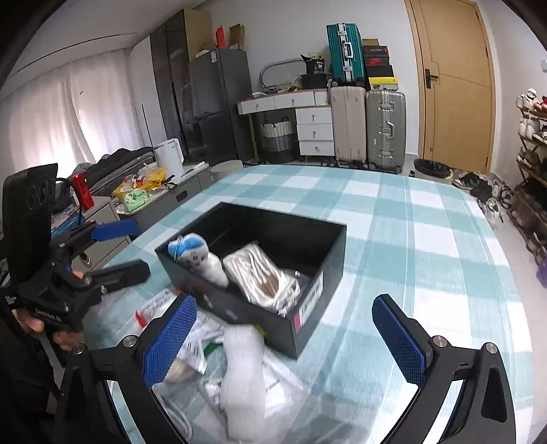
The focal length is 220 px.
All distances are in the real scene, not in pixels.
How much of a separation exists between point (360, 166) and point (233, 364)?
6.331ft

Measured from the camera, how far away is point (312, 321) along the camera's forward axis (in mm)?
169

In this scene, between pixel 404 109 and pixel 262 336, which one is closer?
pixel 262 336

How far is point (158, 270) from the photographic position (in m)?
0.297

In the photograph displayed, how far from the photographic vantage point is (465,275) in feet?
0.621

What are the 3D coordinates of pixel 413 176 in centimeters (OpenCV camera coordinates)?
(103.9, -35.9, 133.0)

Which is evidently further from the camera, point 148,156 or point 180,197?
point 148,156

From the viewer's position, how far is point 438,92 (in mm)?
1330

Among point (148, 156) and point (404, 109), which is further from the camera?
point (148, 156)

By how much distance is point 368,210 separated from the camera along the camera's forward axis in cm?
35.7

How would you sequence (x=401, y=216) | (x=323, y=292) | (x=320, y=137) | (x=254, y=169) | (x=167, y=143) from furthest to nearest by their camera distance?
(x=320, y=137), (x=167, y=143), (x=254, y=169), (x=401, y=216), (x=323, y=292)

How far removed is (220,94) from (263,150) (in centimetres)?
82.2

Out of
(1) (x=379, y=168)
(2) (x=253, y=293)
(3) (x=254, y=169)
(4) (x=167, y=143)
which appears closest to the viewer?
(2) (x=253, y=293)

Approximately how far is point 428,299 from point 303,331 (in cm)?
15.1

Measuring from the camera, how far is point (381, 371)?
0.133m

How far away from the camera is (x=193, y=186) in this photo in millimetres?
1103

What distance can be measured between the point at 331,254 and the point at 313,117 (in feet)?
6.193

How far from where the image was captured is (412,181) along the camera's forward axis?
446 mm

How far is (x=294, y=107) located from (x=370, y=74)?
2.550ft

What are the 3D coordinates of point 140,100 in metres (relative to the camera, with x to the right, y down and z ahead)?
(-2.160, -1.989, 2.537)

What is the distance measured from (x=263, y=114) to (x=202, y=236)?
2398 mm

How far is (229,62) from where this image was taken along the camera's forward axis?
1.835 m

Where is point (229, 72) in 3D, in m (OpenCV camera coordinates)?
(-0.499, -1.633, 1.882)
